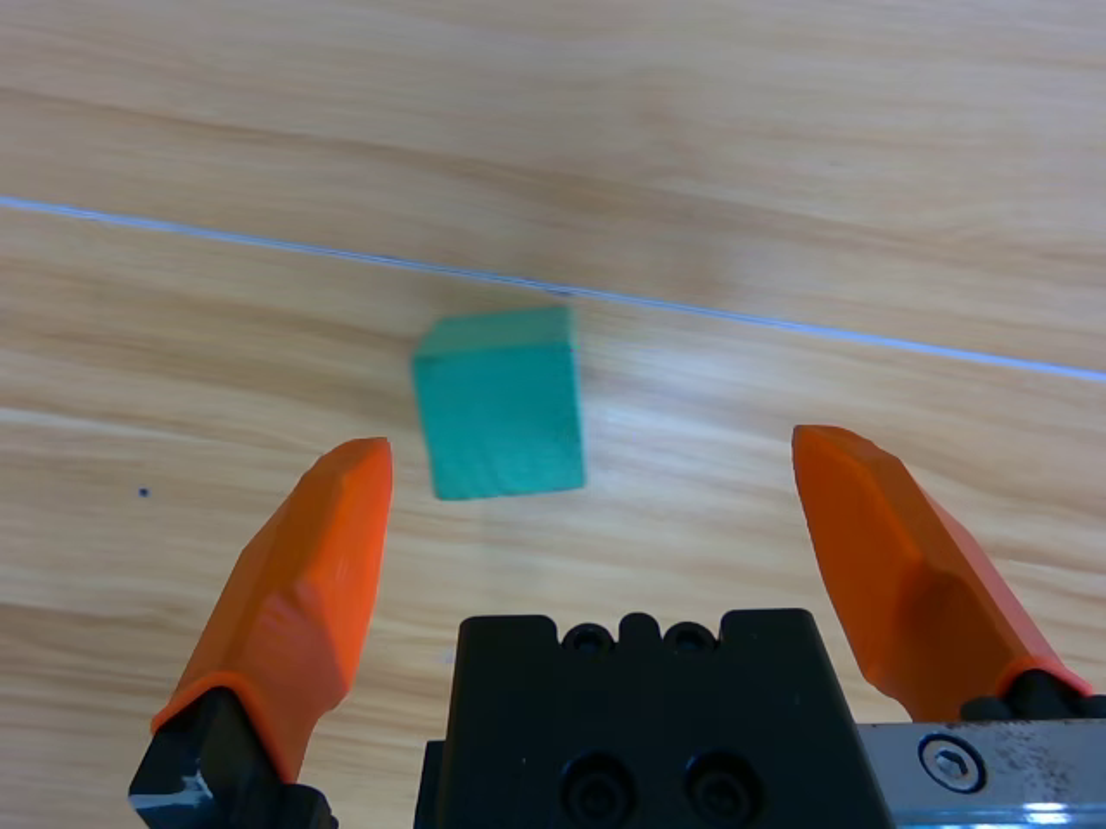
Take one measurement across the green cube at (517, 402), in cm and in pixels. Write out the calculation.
Actual size ~ 4.0 cm
Opposite edges: (419, 412), (579, 396)
Size in pixels = sqrt((579 - 419)**2 + (412 - 396)**2) = 161 px
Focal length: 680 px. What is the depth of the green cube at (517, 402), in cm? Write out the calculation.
Depth = focal length * actual size / size in pixels = 680 * 4.0 / 161 = 16.9 cm
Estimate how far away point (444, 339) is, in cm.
18.1
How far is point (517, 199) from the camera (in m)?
0.190
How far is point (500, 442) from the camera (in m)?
0.172
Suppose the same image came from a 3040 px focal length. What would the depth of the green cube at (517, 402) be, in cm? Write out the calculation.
Depth = focal length * actual size / size in pixels = 3040 * 4.0 / 161 = 75.5 cm
